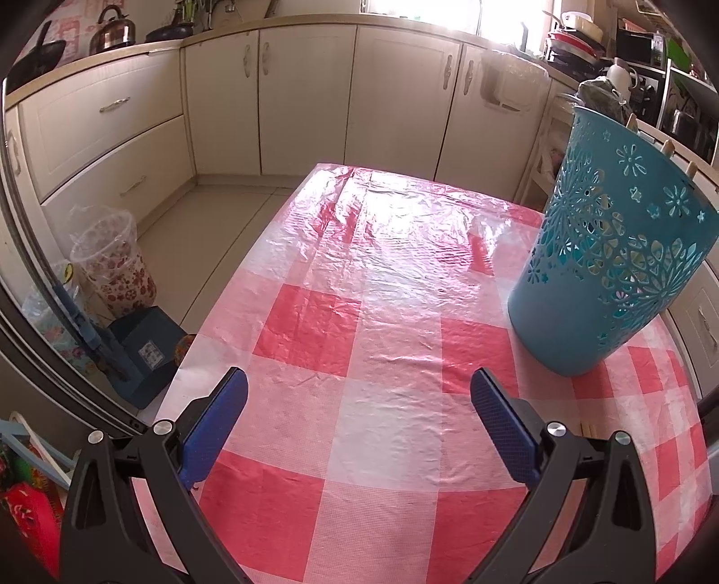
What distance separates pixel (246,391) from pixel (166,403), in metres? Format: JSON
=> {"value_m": 0.054}
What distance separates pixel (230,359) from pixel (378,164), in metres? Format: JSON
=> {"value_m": 1.052}
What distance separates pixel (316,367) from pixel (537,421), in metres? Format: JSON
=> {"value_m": 0.112}
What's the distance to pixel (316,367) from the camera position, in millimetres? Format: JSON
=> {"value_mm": 146}
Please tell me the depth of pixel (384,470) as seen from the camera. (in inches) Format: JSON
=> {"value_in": 4.4}
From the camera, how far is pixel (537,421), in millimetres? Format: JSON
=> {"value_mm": 69}
